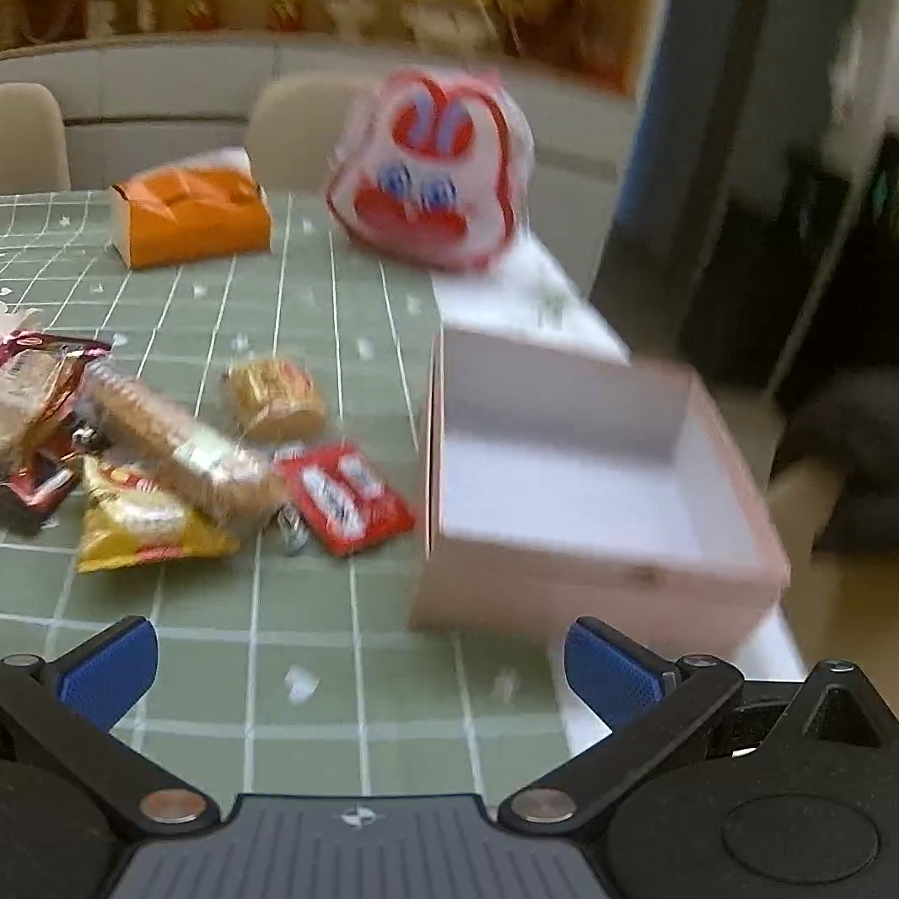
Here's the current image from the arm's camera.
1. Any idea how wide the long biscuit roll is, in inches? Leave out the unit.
1.5
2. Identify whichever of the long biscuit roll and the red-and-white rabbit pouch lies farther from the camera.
red-and-white rabbit pouch
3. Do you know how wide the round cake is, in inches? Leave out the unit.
2.4
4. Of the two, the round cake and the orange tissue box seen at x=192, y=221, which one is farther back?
orange tissue box
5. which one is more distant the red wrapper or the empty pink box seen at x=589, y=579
red wrapper
